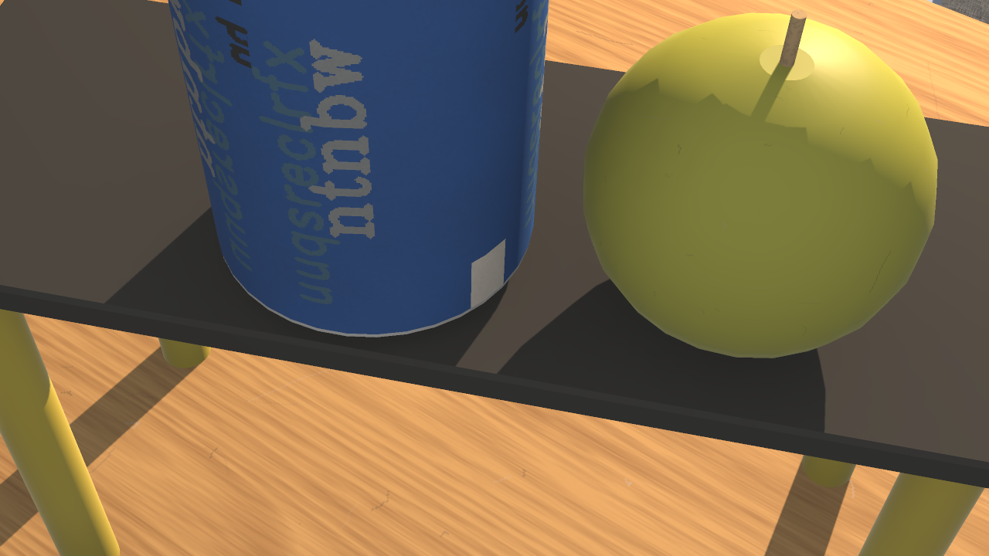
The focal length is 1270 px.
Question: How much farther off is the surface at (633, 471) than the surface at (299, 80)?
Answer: 193 millimeters.

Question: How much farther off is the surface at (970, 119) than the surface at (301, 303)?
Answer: 258 millimeters.

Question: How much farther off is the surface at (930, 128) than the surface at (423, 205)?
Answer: 74 millimeters.

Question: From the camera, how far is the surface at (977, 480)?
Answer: 239 millimeters.

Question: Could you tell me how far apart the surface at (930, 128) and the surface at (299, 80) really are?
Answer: 163 millimeters.

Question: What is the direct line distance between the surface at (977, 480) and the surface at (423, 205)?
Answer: 116 millimeters.

